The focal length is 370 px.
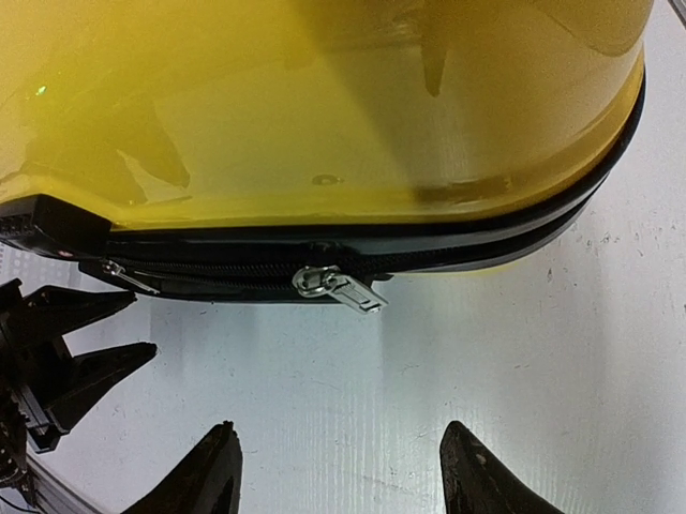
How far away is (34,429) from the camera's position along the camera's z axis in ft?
0.51

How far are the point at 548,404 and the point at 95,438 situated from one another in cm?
44.4

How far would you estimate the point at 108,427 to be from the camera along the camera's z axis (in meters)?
0.32

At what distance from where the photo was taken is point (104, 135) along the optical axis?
0.06 m

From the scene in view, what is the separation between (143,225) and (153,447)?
280 mm

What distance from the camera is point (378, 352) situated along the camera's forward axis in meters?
0.22

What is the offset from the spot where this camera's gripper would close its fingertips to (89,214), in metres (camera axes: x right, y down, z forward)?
(-0.080, -0.065, 0.007)

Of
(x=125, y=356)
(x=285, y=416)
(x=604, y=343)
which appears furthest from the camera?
(x=285, y=416)

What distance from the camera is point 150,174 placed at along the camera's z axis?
0.08 m

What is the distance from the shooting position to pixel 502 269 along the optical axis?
0.658ft

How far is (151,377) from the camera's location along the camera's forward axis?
0.987ft

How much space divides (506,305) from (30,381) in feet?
0.92

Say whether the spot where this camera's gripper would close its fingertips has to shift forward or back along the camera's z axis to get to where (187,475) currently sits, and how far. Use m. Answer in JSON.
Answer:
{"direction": "back", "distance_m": 0.028}

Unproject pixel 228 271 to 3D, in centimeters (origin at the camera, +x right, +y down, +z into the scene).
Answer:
(-3.3, 0.4, 11.2)

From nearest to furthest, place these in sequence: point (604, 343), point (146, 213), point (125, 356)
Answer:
point (146, 213) → point (604, 343) → point (125, 356)

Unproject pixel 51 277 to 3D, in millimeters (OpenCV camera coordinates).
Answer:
(-409, 28, 424)

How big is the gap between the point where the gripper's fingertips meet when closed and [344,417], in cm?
13.8

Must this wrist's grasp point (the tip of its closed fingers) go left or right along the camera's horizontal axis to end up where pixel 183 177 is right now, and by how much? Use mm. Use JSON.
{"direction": "left", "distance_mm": 36}

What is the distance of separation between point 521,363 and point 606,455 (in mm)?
81

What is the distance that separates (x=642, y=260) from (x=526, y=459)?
134mm

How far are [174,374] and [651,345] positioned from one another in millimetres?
352

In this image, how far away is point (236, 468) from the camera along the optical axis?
0.304 ft

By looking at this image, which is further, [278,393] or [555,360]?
[278,393]

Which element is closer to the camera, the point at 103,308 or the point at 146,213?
the point at 146,213

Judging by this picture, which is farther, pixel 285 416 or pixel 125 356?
pixel 285 416

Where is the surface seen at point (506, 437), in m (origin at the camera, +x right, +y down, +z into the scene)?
(0.098, 0.103, 0.179)

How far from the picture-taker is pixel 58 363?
19.0 cm
